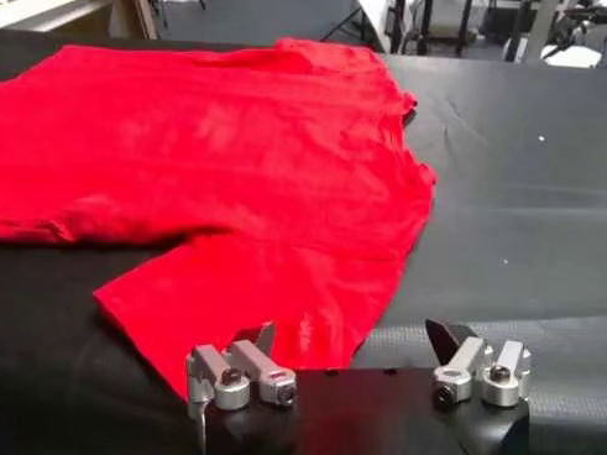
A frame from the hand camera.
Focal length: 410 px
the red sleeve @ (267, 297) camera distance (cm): 25
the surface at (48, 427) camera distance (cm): 21
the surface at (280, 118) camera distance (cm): 43
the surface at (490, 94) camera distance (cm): 51
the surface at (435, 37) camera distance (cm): 328
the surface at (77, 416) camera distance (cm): 21
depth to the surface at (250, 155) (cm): 38
